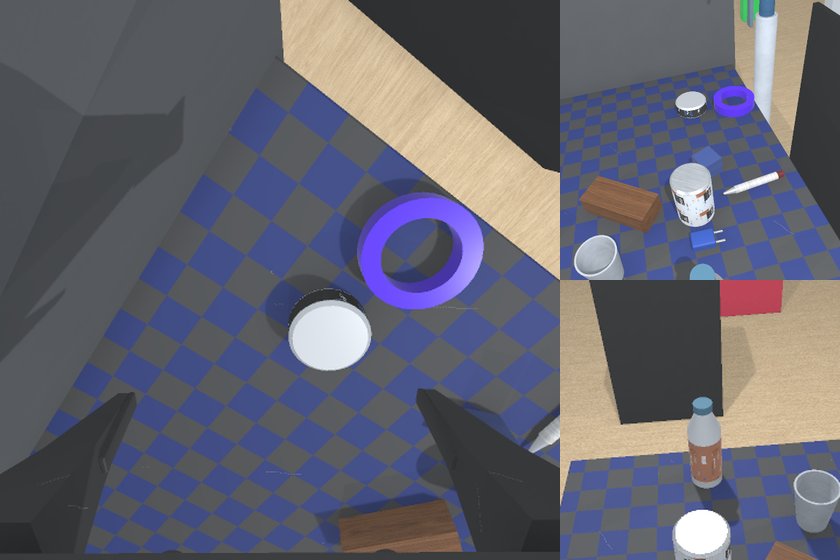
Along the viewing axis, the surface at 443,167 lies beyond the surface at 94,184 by 1197 mm.
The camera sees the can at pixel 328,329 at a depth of 411 mm.
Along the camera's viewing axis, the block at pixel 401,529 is 539 mm out.
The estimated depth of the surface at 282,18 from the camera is 1131 mm.
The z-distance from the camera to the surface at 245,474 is 547 mm.
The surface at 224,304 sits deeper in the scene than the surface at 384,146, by 69 mm.
